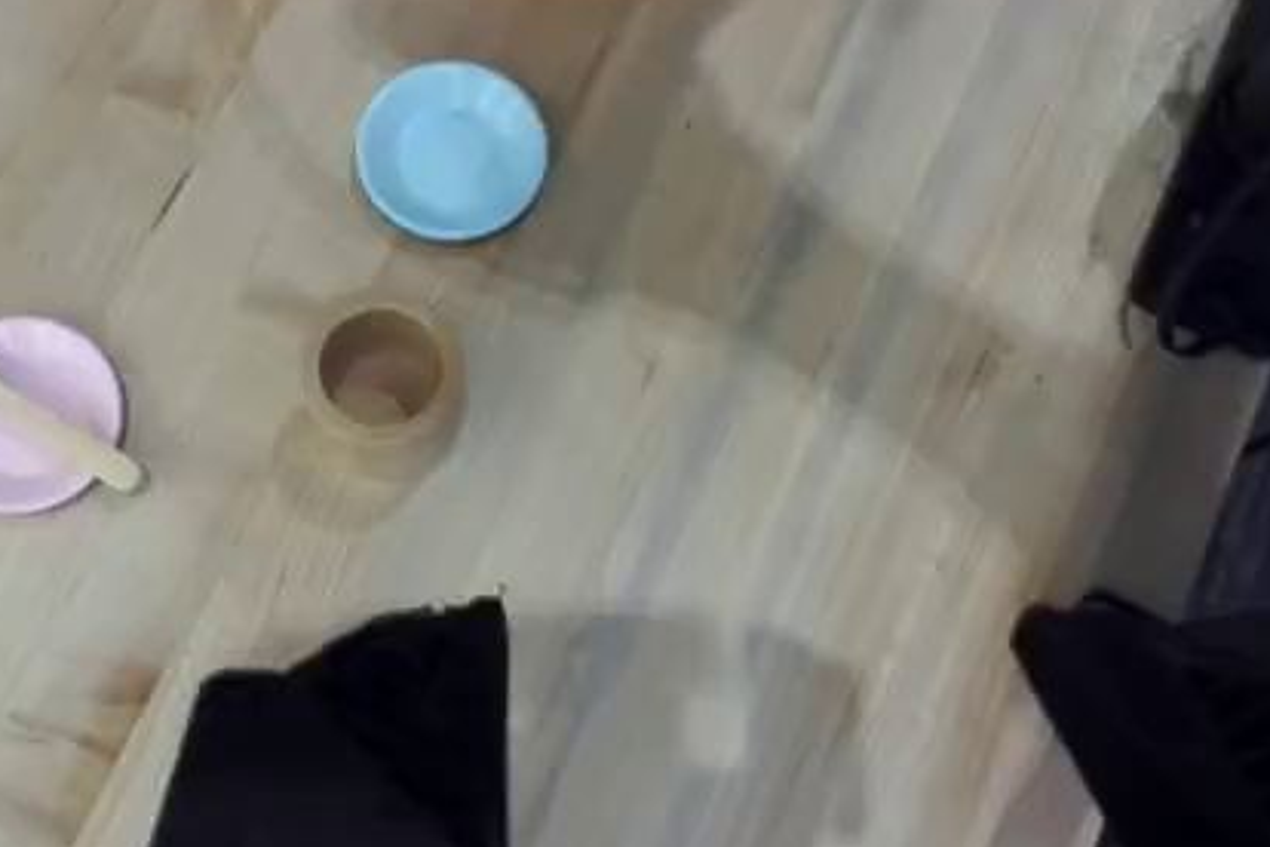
Edge to edge, the light-blue plate spans 78 millimetres.
The scene depth at the light-blue plate is 469 millimetres.
